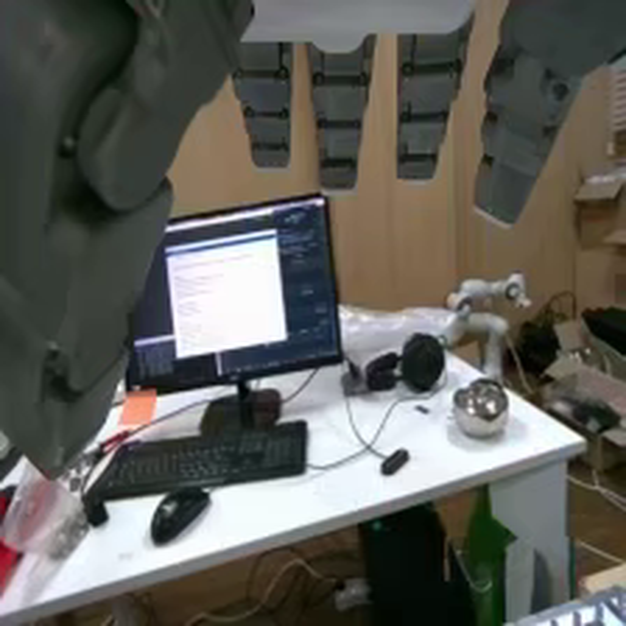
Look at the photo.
Distance to the monitor at pixel [236, 292] exceeds distance to the desk at pixel [328, 504] by how much?
It's 29 centimetres farther away.
If I drew a straight line from the monitor at pixel [236, 292] to the desk at pixel [328, 504], how long would it be?
It's about 47 centimetres.
Camera distance of point [208, 440]?
That's 88 centimetres.
Is it the case that point [476, 551] is closer to the camera than point [535, 401]?
Yes
